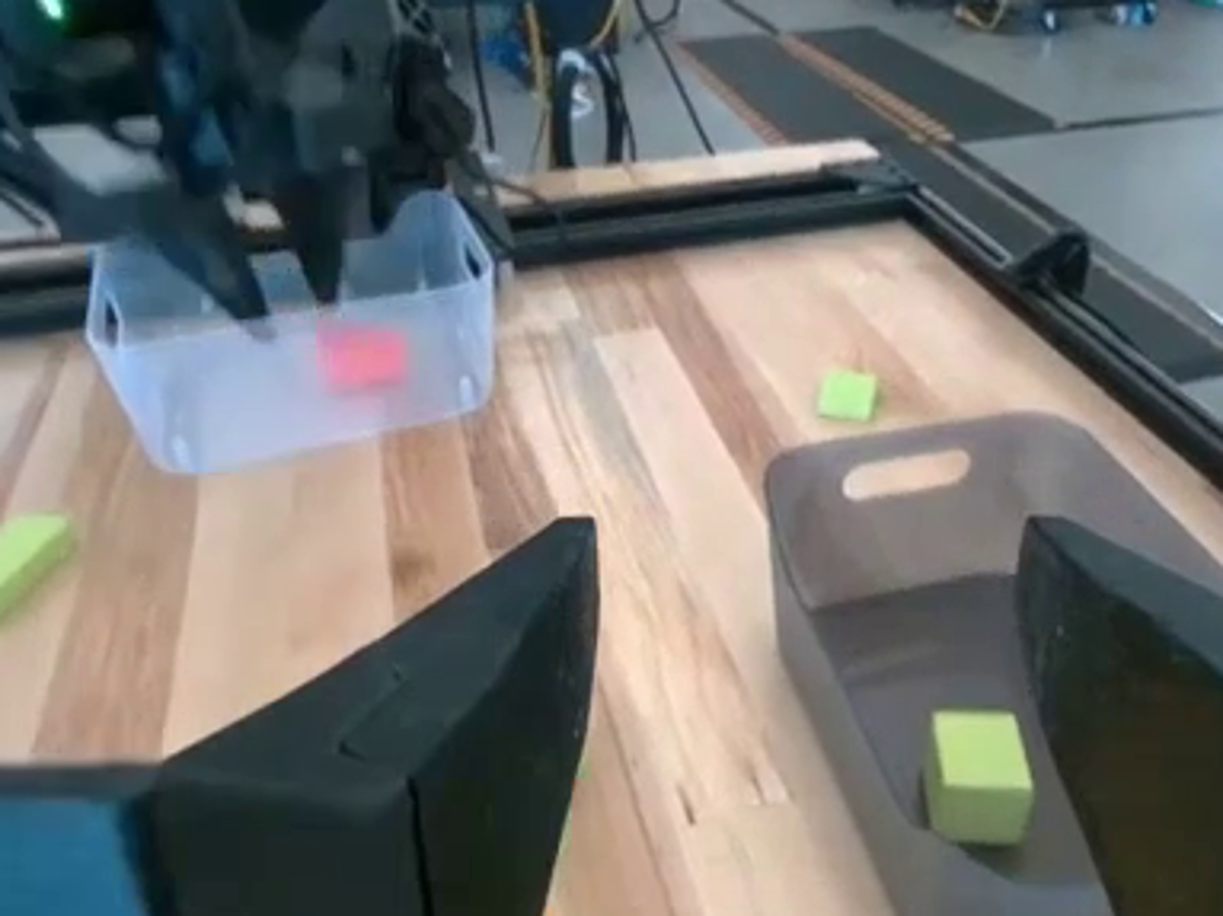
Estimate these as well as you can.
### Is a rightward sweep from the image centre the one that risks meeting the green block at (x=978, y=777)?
yes

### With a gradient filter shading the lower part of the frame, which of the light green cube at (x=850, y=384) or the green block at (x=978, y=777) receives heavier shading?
the green block

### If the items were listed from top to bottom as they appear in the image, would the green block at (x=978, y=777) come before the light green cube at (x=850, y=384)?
no

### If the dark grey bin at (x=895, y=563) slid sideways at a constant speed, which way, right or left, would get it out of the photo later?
left

